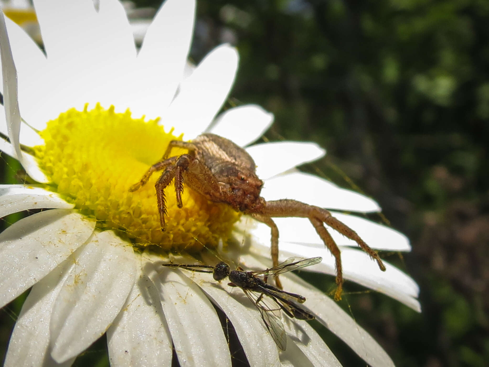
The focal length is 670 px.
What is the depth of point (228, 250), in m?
0.045
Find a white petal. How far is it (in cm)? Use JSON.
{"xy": [355, 270], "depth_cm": 4.4}
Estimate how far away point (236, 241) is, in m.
0.046
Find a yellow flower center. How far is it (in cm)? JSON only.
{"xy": [119, 164], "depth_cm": 4.2}
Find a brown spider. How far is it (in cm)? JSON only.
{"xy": [240, 192], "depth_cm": 4.4}
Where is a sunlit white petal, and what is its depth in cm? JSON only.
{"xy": [92, 294], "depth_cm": 3.5}
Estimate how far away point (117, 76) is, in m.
0.050
